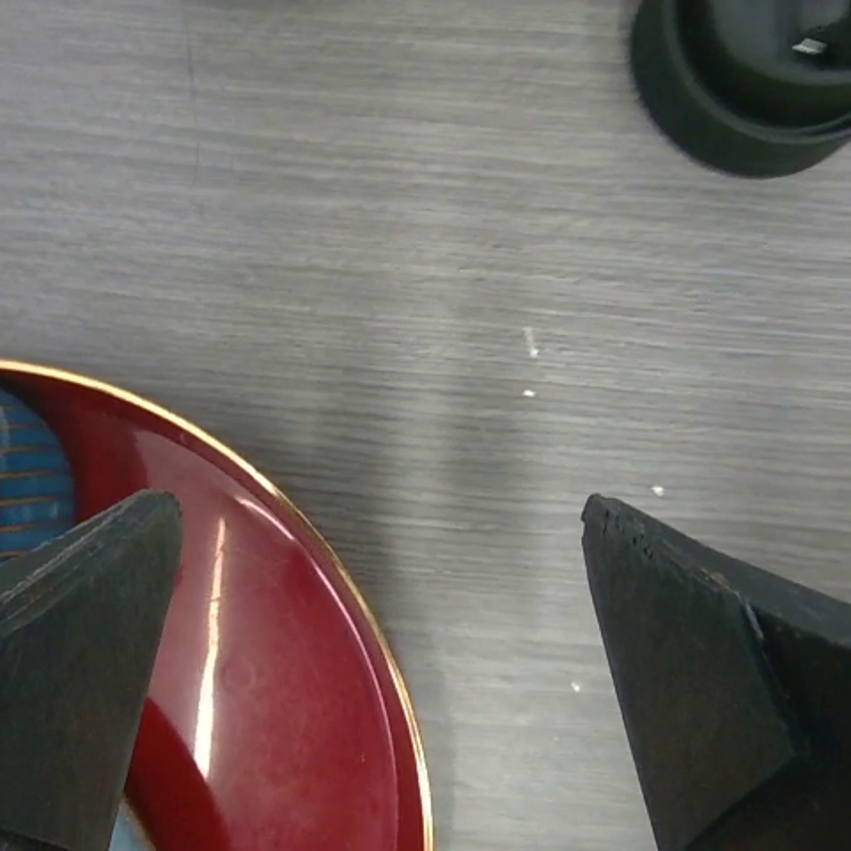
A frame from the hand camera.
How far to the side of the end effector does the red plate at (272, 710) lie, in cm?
Left: 3.8 cm.
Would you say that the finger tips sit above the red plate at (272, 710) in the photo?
Yes.
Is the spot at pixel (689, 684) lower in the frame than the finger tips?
Yes.
